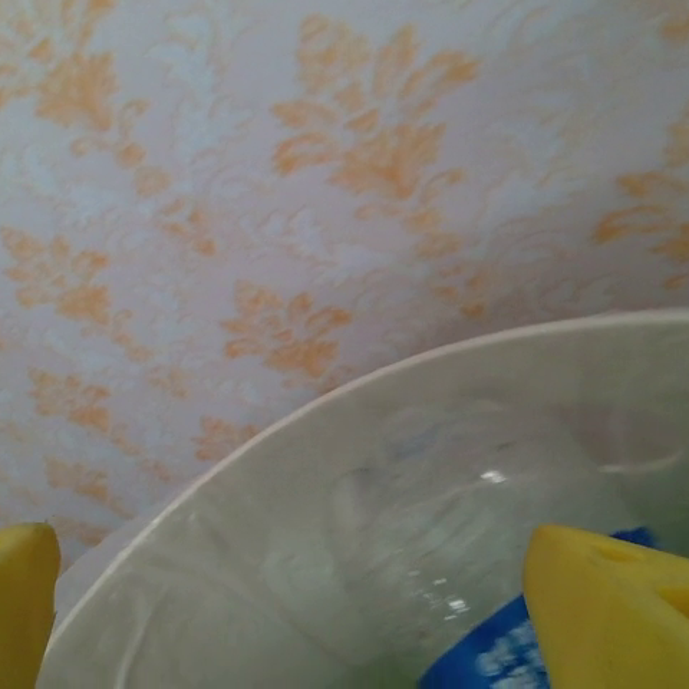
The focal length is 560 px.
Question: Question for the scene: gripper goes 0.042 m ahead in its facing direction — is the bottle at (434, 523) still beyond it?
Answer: Yes

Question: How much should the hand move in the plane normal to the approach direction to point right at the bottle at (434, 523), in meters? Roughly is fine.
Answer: Right: 0.05 m, down: 0.06 m

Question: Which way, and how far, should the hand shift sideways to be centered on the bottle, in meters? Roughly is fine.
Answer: Right: 0.05 m

